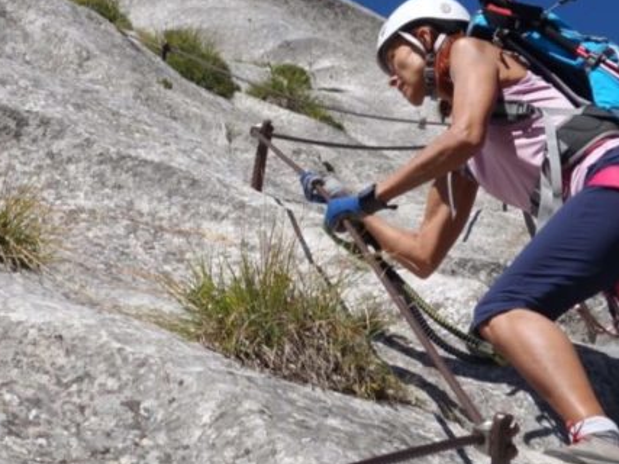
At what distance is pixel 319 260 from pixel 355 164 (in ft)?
20.7

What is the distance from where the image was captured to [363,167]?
14768 mm

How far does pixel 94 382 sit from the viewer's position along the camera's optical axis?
6.11 metres

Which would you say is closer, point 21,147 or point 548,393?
point 548,393

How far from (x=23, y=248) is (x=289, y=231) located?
6.21 ft

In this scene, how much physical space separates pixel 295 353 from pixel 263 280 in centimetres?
41

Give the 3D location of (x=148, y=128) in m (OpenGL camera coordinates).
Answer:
(-1.16, 0.75, -10.33)

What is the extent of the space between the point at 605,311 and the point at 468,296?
73.9 inches

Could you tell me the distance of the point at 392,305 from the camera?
26.0ft

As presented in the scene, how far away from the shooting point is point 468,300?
28.5 ft

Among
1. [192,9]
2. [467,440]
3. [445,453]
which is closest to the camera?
[467,440]

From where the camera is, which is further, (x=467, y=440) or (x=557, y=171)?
(x=557, y=171)

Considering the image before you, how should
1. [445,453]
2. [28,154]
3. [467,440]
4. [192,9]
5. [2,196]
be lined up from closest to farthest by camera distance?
[467,440] → [445,453] → [2,196] → [28,154] → [192,9]

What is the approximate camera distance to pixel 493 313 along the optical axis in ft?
21.2

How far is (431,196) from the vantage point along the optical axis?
774 cm

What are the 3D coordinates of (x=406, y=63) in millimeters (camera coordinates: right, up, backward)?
(481, 837, -7119)

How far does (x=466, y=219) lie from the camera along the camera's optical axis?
304 inches

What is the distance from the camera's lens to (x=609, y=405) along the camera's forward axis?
7.78 metres

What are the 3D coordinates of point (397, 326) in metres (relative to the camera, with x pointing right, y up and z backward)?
(0.48, -0.51, -7.80)

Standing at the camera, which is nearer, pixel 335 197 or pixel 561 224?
pixel 561 224

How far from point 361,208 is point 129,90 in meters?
6.60

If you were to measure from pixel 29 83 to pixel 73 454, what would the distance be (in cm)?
487

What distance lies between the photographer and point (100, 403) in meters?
6.03
